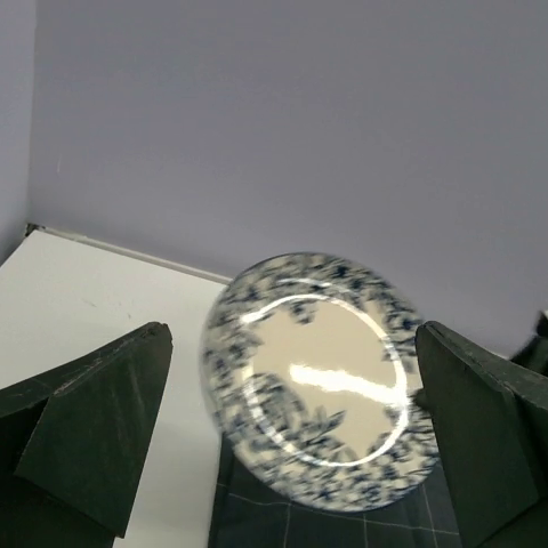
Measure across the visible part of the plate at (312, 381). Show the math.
True size ≈ 21.1 cm
Edges: (299, 254), (332, 511)
Size in the image = sqrt((332 - 299)^2 + (511 - 254)^2) = 259 px
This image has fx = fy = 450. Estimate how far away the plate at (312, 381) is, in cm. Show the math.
Distance from the camera = focal length * true size / size in the image = 450 * 21.1 / 259 = 36.7 cm
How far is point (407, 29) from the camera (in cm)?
58.0
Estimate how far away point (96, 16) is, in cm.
55.8
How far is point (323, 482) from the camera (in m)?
0.31
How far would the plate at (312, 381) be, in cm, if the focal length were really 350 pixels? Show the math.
Distance from the camera = focal length * true size / size in the image = 350 * 21.1 / 259 = 28.5 cm
